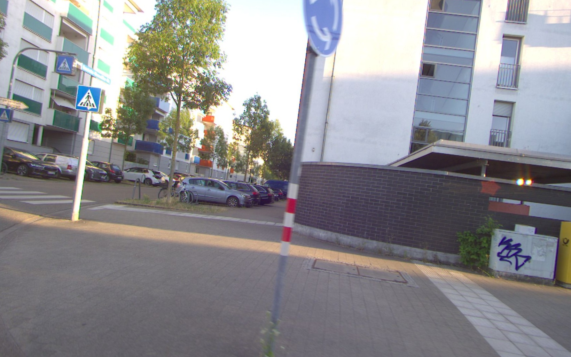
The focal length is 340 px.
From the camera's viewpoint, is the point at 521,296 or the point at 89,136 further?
the point at 89,136

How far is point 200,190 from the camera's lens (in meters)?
18.5

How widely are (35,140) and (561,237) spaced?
37.3 meters

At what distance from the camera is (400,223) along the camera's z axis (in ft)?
25.5

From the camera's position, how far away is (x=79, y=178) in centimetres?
2239

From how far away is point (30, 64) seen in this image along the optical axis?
26.0 meters

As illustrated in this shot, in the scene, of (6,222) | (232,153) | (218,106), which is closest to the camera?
(6,222)

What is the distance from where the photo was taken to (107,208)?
40.9ft

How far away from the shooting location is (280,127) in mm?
39211

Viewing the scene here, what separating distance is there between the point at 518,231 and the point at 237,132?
79.2 ft

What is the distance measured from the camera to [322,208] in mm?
8945

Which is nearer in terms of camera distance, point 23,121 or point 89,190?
point 89,190

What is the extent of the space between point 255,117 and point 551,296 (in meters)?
24.2

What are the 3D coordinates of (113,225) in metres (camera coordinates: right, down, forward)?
(-4.39, 1.15, 8.84)

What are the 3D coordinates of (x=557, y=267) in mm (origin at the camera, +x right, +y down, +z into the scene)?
(5714, 1800, 7028)

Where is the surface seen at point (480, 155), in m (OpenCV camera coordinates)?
(4.31, -0.48, 7.50)

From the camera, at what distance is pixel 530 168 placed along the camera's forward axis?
7822mm

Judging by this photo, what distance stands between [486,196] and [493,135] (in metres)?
8.94

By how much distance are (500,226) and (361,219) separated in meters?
2.90

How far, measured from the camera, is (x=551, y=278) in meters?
6.79

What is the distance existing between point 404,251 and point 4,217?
9.33 meters

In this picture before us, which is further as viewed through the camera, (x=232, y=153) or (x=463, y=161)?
(x=232, y=153)

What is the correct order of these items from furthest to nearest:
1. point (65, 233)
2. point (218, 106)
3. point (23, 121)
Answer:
point (23, 121) > point (218, 106) > point (65, 233)
